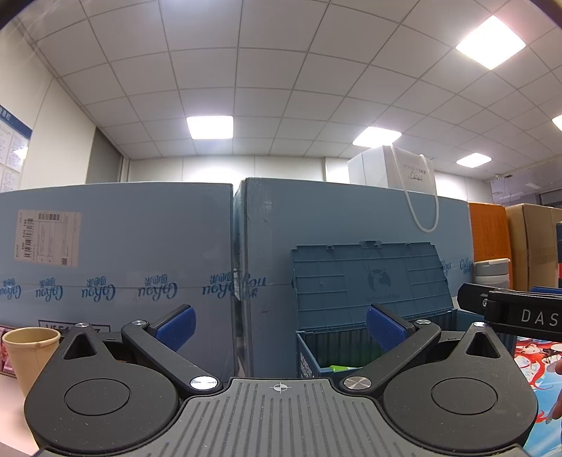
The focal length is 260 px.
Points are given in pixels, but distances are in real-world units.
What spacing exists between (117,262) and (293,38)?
217.5 centimetres

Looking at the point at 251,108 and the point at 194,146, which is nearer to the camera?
the point at 251,108

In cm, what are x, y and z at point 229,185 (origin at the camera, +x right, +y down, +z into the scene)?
(-7.0, -7.8, 34.3)

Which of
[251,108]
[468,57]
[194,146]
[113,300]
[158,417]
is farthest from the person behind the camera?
[194,146]

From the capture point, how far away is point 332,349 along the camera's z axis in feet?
0.837

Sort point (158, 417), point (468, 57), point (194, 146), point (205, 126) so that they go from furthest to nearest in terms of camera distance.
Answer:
point (194, 146), point (205, 126), point (468, 57), point (158, 417)

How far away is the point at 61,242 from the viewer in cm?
26.4

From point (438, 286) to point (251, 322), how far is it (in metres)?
0.242

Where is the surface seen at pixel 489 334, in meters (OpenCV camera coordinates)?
(0.077, 0.034, 0.070)

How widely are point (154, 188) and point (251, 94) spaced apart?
262.6cm

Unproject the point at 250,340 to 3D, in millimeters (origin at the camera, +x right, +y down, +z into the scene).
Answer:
(-39, 119, 310)

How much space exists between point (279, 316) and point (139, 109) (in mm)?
3128

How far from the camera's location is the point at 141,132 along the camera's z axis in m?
2.932

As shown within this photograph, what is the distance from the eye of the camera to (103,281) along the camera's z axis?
0.283m

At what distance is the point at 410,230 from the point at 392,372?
0.375 meters

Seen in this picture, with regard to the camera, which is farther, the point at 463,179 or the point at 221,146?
the point at 463,179

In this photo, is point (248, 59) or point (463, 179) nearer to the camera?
point (248, 59)

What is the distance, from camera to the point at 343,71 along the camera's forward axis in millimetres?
2051

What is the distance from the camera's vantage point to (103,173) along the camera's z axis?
2.912 meters

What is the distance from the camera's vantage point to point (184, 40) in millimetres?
1539

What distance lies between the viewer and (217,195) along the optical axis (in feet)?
1.106

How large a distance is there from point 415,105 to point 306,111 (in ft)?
4.369

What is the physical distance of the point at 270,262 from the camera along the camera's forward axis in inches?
12.73
